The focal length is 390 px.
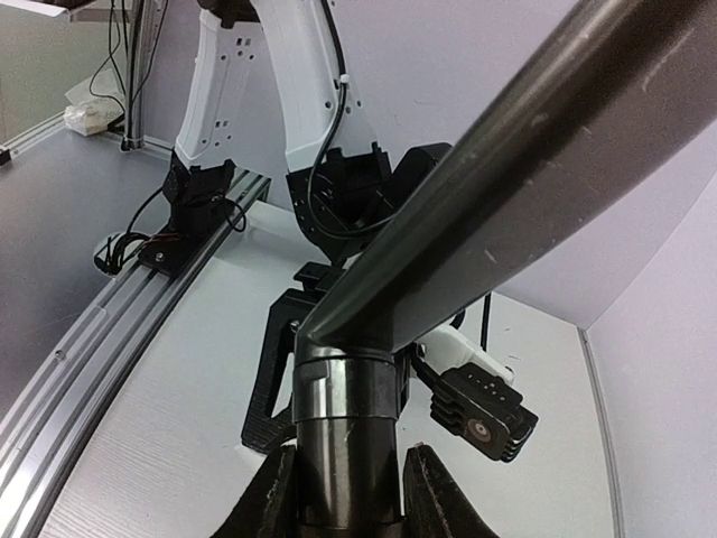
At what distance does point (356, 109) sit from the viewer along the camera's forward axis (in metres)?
0.288

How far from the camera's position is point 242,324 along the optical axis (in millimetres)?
494

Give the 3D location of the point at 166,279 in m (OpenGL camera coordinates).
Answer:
(-0.254, -0.014, -0.491)

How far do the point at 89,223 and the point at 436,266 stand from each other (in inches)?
24.64

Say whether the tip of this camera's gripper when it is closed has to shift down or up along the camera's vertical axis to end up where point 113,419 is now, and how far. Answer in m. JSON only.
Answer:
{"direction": "down", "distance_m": 0.111}

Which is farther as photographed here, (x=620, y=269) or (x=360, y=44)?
(x=620, y=269)

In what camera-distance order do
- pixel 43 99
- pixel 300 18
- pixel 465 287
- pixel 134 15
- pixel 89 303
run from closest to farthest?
pixel 465 287, pixel 300 18, pixel 89 303, pixel 134 15, pixel 43 99

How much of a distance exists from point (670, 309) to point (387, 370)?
0.709 meters

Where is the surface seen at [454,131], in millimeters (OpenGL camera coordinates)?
(166, 221, -577)

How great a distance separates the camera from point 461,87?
1.738ft

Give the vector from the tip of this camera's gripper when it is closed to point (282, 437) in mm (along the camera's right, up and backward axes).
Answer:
(-32, -22, -61)

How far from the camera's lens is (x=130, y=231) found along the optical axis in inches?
21.14

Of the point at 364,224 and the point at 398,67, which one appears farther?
the point at 398,67

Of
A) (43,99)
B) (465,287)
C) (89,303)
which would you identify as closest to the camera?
(465,287)

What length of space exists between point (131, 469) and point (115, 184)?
0.500 metres

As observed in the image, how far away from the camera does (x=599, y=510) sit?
16.32 inches

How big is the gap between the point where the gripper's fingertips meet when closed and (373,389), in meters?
0.023

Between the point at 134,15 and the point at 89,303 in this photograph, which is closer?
the point at 89,303

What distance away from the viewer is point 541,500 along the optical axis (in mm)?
414

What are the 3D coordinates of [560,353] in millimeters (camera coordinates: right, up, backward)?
(398, -159, -648)

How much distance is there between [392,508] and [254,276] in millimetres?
508

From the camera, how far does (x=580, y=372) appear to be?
2.050ft

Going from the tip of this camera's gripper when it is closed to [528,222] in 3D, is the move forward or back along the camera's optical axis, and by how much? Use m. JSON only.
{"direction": "back", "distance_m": 0.034}

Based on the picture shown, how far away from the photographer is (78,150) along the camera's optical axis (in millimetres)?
636

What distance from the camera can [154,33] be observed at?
1.778 ft

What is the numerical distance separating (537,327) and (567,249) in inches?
6.38

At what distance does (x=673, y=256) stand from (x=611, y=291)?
0.168 m
